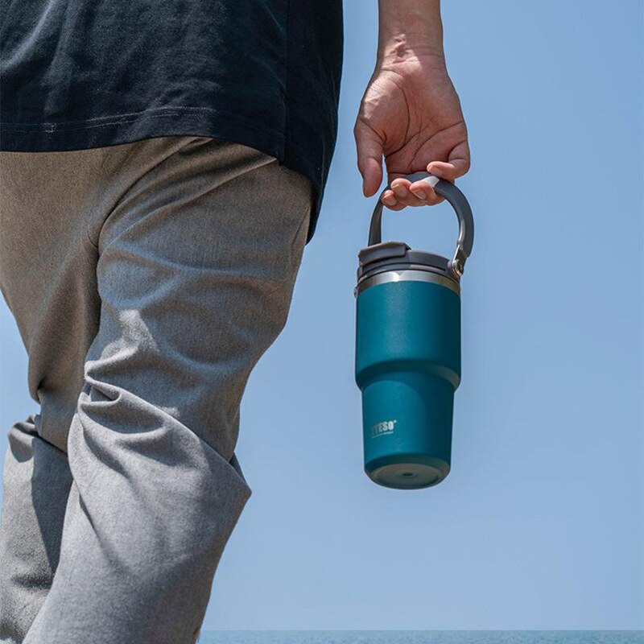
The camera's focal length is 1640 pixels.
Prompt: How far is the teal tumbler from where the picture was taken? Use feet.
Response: approximately 4.4 ft

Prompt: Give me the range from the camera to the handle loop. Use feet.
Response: approximately 4.8 ft

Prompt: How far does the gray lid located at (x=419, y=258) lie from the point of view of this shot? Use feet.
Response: approximately 4.6 ft

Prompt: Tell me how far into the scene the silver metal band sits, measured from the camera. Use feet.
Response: approximately 4.5 ft

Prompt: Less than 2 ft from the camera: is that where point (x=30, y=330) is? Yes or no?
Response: no

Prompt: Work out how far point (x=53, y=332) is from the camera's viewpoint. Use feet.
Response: approximately 4.1 ft

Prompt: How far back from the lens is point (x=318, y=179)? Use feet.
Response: approximately 4.0 ft

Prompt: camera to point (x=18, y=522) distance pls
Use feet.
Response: approximately 4.2 ft

